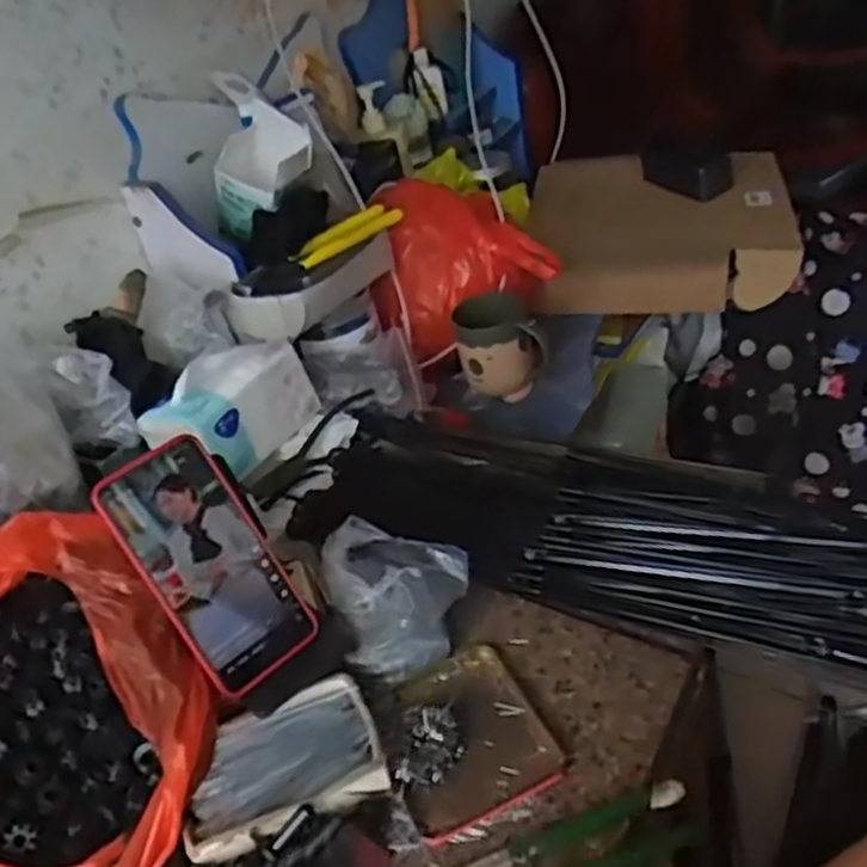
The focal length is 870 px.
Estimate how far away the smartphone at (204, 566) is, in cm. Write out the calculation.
Edges: (137, 457), (278, 668)
Physical size across the line of sight ≈ 16.6 cm
Size in the image = √((278 − 137)² + (668 − 457)²) = 254 px
Distance from the camera = focal length × physical size / size in the image = 870 × 16.6 / 254 = 56.9 cm
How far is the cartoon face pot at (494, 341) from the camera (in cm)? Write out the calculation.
Edges: (502, 292), (503, 401)
Physical size across the line of sight ≈ 12.4 cm
Size in the image = √((503 − 502)² + (401 − 292)²) = 109 px
Distance from the camera = focal length × physical size / size in the image = 870 × 12.4 / 109 = 99.0 cm
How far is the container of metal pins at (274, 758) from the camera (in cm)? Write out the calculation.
Edges: (183, 831), (381, 743)
Physical size across the line of sight ≈ 13.7 cm
Size in the image = √((381 − 183)² + (831 − 743)²) = 217 px
Distance from the camera = focal length × physical size / size in the image = 870 × 13.7 / 217 = 54.9 cm
